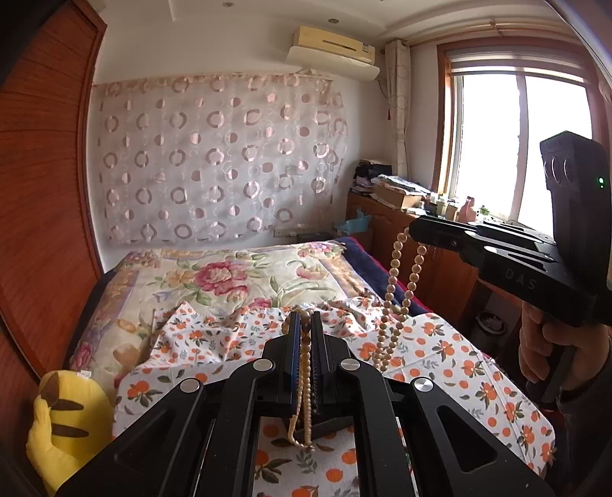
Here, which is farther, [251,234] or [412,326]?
[251,234]

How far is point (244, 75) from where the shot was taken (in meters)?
1.484

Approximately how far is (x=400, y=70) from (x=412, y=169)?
1022 millimetres

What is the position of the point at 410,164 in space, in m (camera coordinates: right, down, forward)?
(1.010, -0.913, 1.964)

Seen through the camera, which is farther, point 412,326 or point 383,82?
point 383,82

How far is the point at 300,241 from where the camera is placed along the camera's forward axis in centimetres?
227.2

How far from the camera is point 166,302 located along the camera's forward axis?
86.7cm

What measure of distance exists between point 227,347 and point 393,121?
225.2 cm

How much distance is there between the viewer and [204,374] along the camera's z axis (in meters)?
0.324

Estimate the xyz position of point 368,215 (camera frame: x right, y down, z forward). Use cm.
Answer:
(56.3, -40.3, 204.4)

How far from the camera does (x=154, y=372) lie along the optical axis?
0.306 m

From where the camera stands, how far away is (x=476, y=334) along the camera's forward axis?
1.246 meters

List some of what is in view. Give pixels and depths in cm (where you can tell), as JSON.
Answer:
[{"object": "yellow plush toy", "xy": [61, 421]}, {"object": "orange-print cloth", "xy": [459, 367], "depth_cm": 35.4}, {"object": "pearl bead necklace", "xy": [305, 386]}, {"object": "floral quilt", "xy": [230, 275], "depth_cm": 113.0}]

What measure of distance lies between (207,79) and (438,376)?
2.260 m

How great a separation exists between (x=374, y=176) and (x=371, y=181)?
0.062m

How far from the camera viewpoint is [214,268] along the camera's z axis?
1.176 m

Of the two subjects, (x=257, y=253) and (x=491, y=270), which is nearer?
(x=491, y=270)

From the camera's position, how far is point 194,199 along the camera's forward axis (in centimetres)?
180.9
